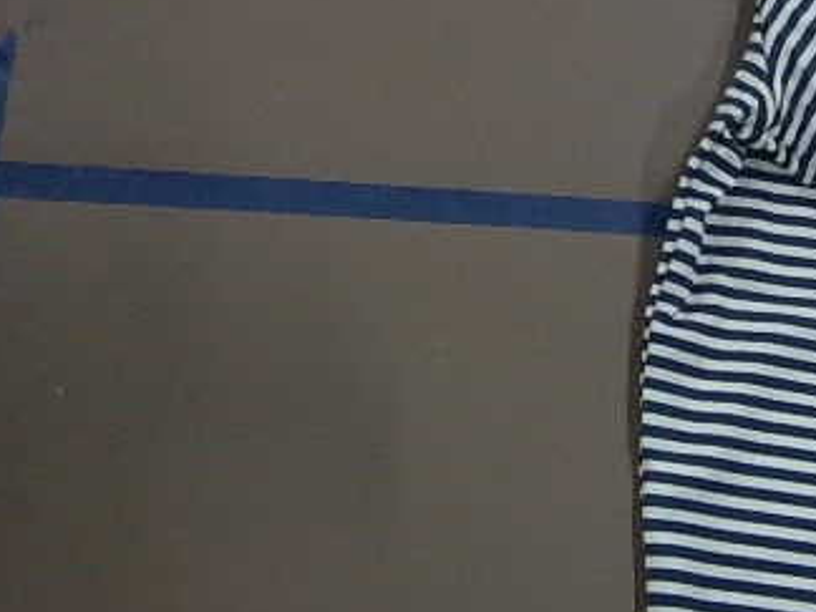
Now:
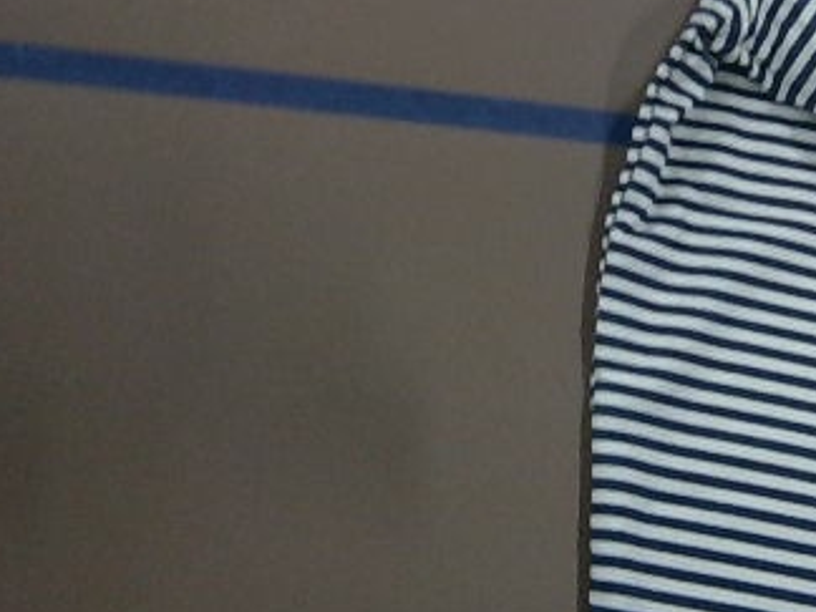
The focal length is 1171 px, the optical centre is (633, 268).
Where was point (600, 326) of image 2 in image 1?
[646, 415]
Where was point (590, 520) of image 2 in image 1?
[647, 611]
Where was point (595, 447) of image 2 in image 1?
[647, 536]
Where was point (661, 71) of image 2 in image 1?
[692, 163]
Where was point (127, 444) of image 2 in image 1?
[199, 553]
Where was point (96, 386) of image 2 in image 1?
[167, 498]
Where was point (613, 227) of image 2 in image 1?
[653, 318]
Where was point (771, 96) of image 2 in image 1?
[798, 180]
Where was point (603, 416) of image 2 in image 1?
[653, 506]
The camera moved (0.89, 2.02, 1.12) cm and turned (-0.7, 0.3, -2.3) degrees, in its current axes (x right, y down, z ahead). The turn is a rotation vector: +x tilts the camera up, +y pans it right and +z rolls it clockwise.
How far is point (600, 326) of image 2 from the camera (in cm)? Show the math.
Match in image 1: (646, 415)
Lens distortion: small
Without the rotation = (646, 415) rotated by (0.7, -0.3, 2.3) degrees = (634, 401)
Shift in y = 401 - 326 = 75 px
Pixels from centre = 401 - 268 = 133 px
Depth = (focal length * move down - pixels from centre * move ahead) / shift = (1171 * 2.02 - 133 * 1.12) / 75 = (2365.42 - 148.96) / 75 = 2216.46 / 75 = 29.6 cm
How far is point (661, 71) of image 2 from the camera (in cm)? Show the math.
Match in image 1: (692, 163)
Lens distortion: small
Without the rotation = (692, 163) rotated by (0.7, -0.3, 2.3) degrees = (690, 151)
Shift in y = 151 - 71 = 80 px
Pixels from centre = 151 - 268 = -117 px
Depth = (focal length * move down - pixels from centre * move ahead) / shift = (1171 * 2.02 - (-117) * 1.12) / 80 = (2365.42 - (-131.04)) / 80 = 2496.46 / 80 = 31.2 cm
